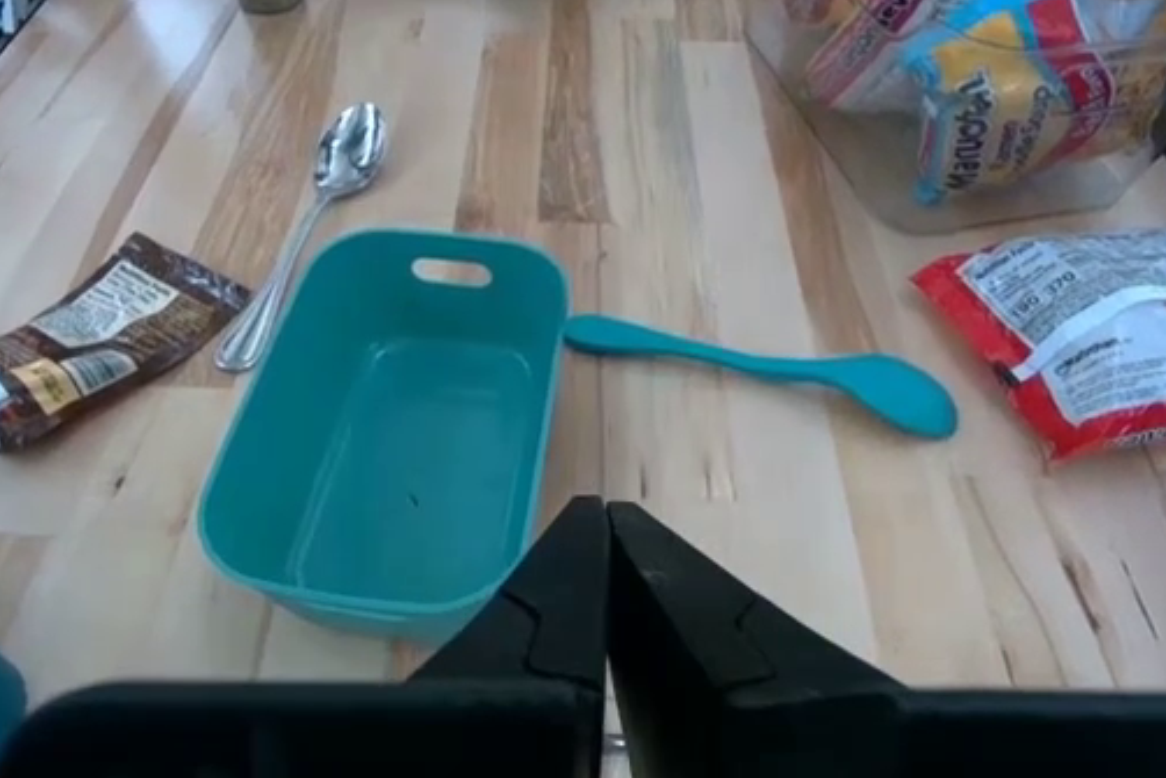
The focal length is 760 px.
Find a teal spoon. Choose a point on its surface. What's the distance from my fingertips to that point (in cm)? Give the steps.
Where the fingertips would meet: pixel (608, 531), depth ≈ 10.9 cm
Teal spoon: pixel (874, 377), depth ≈ 32.4 cm
Ahead = object depth − fingertip depth = 32.4 − 10.9 = 21.5 cm
Right of the fingertips ≈ 13.5 cm
Down from the fingertips ≈ -3.0 cm
Total distance = √(ahead² + right² + down²) = √(21.5² + 13.5² + (-3.0)²) = 25.6 cm
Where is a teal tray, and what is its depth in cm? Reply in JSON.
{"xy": [368, 502], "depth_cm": 29.9}
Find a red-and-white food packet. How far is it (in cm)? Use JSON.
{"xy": [1127, 337], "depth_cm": 29.5}
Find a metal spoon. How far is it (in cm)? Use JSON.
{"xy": [354, 142], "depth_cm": 41.4}
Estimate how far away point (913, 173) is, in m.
0.377
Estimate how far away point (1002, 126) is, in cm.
34.0
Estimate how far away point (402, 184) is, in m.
0.419
